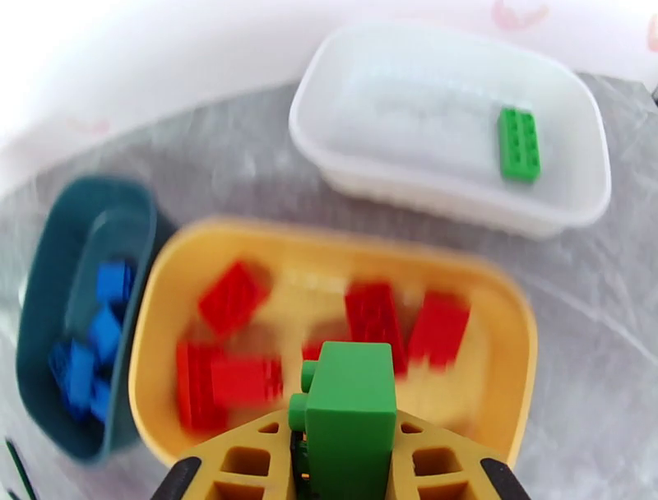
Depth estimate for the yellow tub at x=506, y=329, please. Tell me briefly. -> Around 7.5 inches.
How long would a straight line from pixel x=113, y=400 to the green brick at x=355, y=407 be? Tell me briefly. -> Approximately 8.3 inches.
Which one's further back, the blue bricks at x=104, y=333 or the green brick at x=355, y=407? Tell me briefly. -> The blue bricks, I'd say.
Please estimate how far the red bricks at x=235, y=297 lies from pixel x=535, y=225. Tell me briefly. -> ~8.6 inches
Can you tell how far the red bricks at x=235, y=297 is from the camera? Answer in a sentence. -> I'd estimate 9.3 inches.
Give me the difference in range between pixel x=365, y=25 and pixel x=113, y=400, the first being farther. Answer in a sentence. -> Pixel x=365, y=25 sits 2.8 inches further back.
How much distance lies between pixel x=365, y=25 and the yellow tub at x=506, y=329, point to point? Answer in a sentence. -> They're about 10.4 inches apart.
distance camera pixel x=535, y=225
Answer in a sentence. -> I'd say 8.5 inches.
